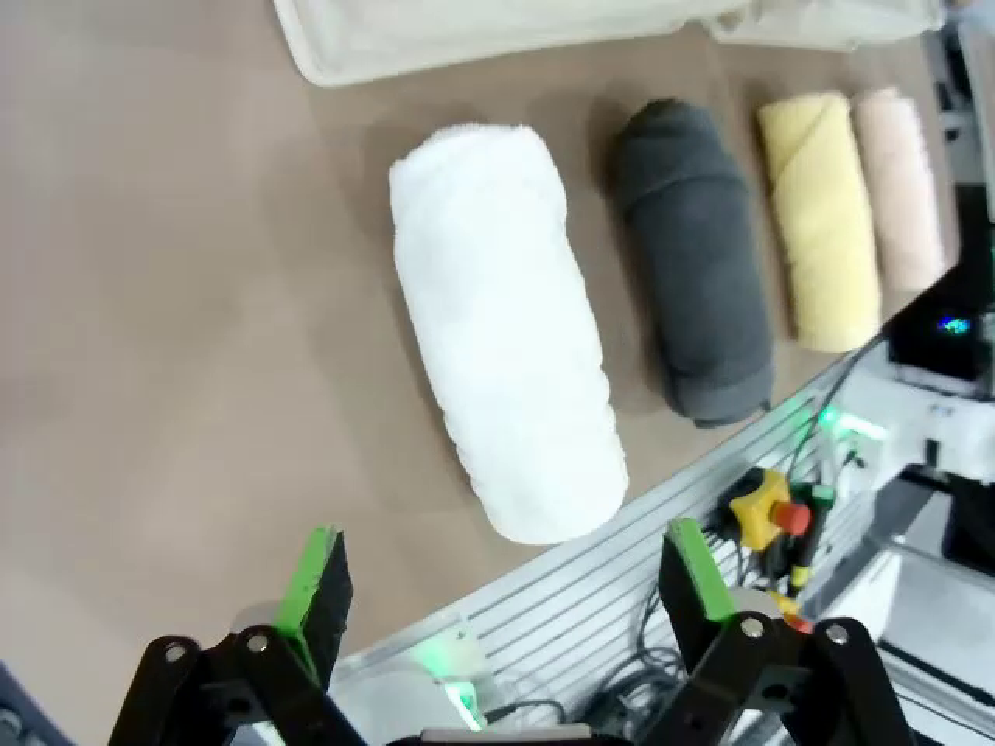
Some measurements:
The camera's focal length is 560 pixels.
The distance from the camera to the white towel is 26.0 cm.
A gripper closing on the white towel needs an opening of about 8.7 cm.
